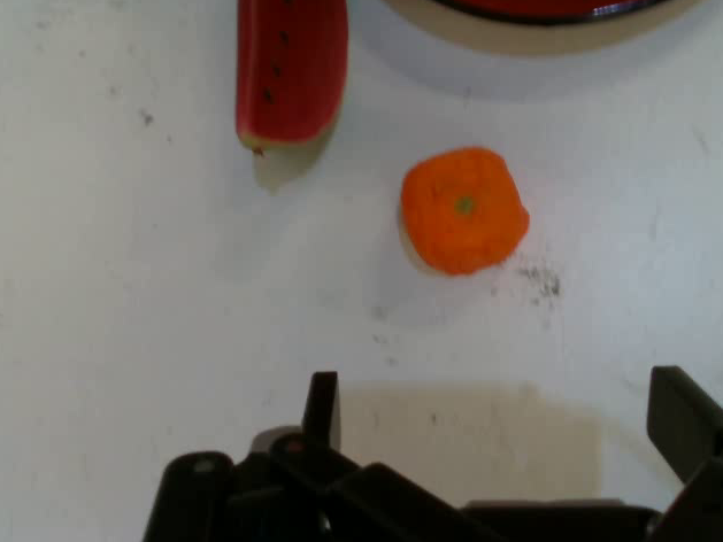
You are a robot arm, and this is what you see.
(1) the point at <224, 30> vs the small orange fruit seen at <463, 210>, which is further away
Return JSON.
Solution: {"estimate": "point at <224, 30>"}
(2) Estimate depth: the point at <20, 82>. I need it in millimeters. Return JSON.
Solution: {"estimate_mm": 431}
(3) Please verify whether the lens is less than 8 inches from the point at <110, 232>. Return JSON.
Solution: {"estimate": false}
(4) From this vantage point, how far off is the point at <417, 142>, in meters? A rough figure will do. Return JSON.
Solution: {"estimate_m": 0.37}
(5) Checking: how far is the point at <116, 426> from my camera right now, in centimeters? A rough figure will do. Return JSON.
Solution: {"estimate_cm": 40}
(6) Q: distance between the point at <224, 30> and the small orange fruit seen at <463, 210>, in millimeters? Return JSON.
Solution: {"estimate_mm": 184}
